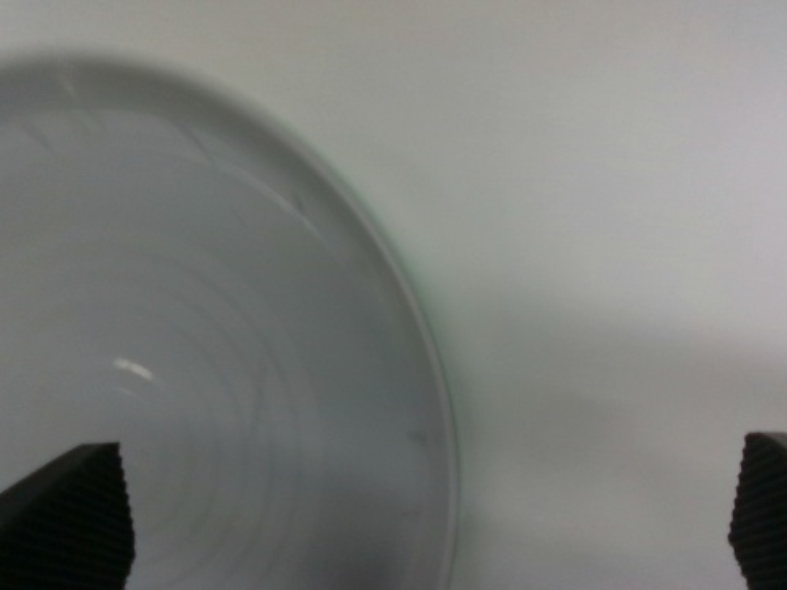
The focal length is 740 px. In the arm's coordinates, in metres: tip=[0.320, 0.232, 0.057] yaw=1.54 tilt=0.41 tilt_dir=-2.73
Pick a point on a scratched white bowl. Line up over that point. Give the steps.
Scratched white bowl: at (146, 297)
Going straight down, the gripper lands at: (470, 448)
Error right in the picture ≈ -0.076 m
Error up in the picture ≈ 0.034 m
Picture right, in the arm's axes = (cos(yaw), sin(yaw)) = (cos(1.54), sin(1.54)) = (0.031, 1.000)
Picture up, in the arm's axes = (-sin(yaw), cos(yaw)) = (-1.000, 0.031)
Move = error right * picture right + error up * picture up = -0.076 * (0.031, 1.000) + 0.034 * (-1.000, 0.031) = (-0.036, -0.075) m
Goal = tip + move = (0.320, 0.232) + (-0.036, -0.075) = (0.284, 0.157) m
Distance to move = sqrt((-0.036)^2 + (-0.075)^2) = 0.083 m
Lined up to begin with (within 0.02 m)? 0.083 >= 0.02, so no
